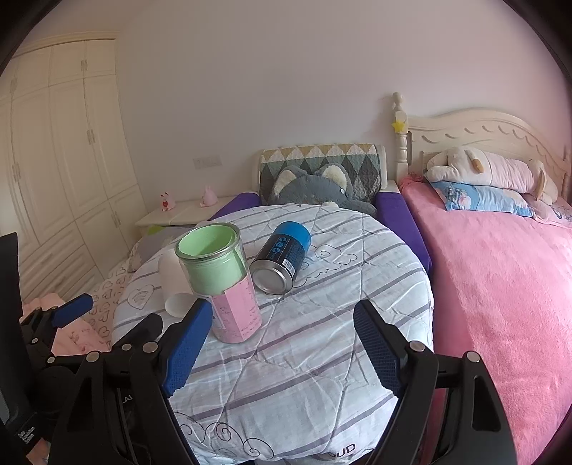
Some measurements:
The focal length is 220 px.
<question>Which one is closer up, the blue-capped can at (x=282, y=261) or the point at (x=178, y=72)?</question>
<answer>blue-capped can at (x=282, y=261)</answer>
<question>Which one is closer up, the point at (x=229, y=104) or the cup at (x=173, y=282)?</question>
<answer>cup at (x=173, y=282)</answer>
<question>Which one is closer up, the point at (x=389, y=408) or the point at (x=145, y=200)?</question>
<answer>point at (x=389, y=408)</answer>
<question>Which one is closer up, the point at (x=173, y=129) or the point at (x=250, y=200)?</question>
<answer>point at (x=250, y=200)</answer>
<question>Depth of the point at (x=304, y=88) from the viewer? I need it in centimetres.</question>
<answer>104.1</answer>
